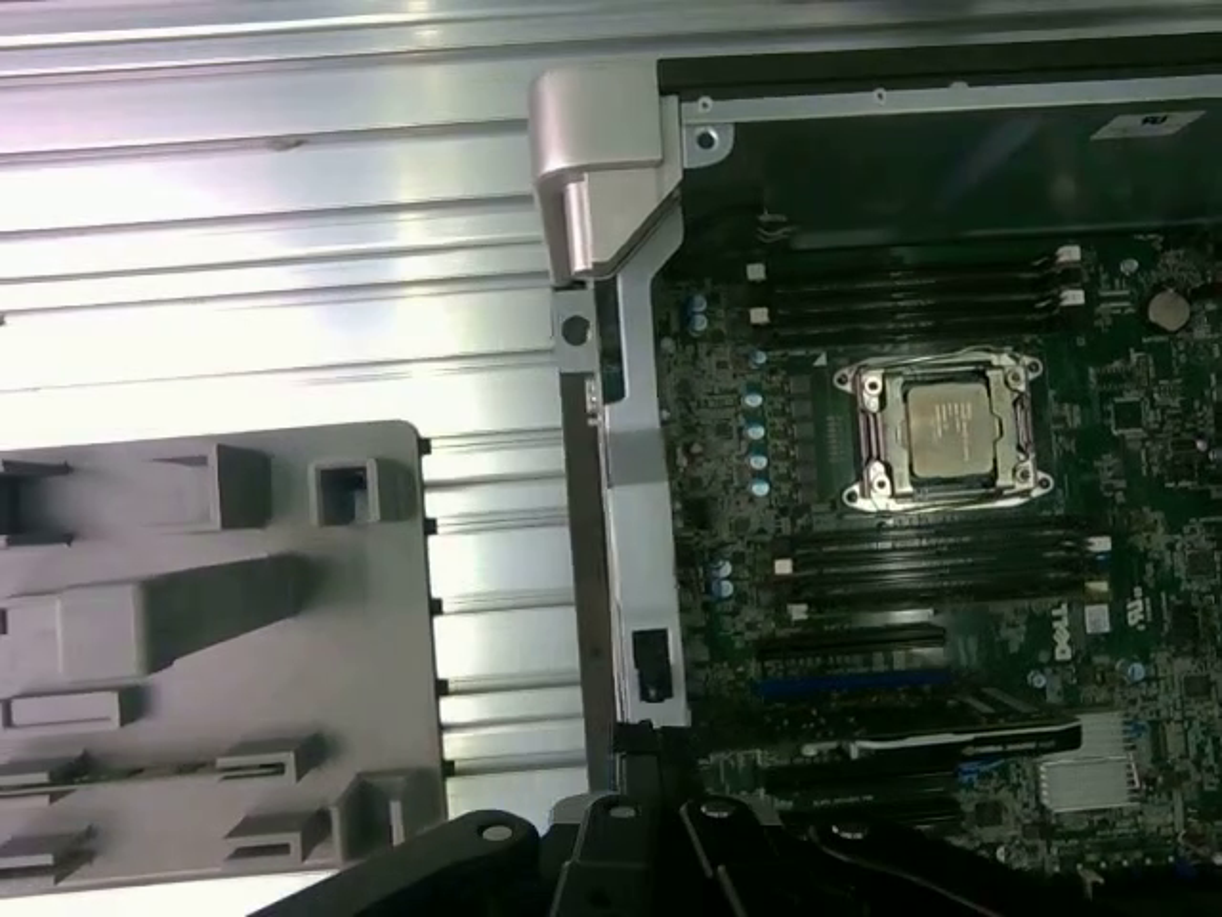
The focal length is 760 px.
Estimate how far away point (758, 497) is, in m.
0.36
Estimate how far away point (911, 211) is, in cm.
32.8
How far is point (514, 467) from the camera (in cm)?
37.5
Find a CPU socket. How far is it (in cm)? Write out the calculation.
Location: (944, 421)
Endpoints: (859, 436), (1031, 425)
Apparent span = √((1031 − 859)² + (436 − 425)²) = 172 px
Physical span ≈ 8.3 cm
Distance = focal length × physical span ÷ apparent span = 760 × 8.3 ÷ 172 = 36.7 cm
